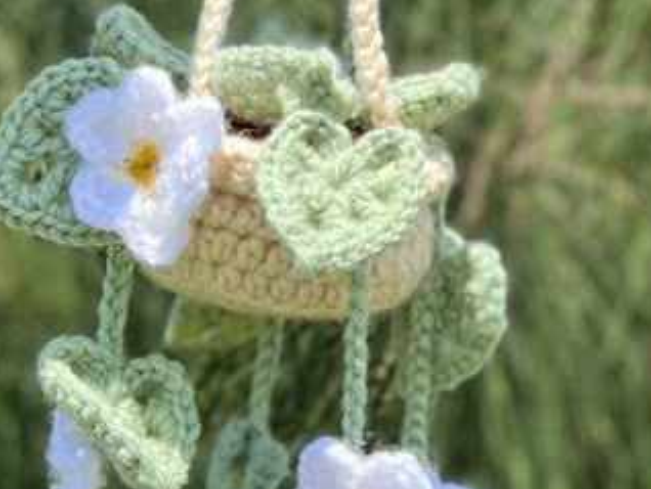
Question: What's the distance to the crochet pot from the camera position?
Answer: It's roughly 0.653 meters from the lens.

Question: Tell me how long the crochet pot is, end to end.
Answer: That's around 0.068 meters.

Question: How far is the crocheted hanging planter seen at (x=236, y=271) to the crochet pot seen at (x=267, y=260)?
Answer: About 0.008 meters.

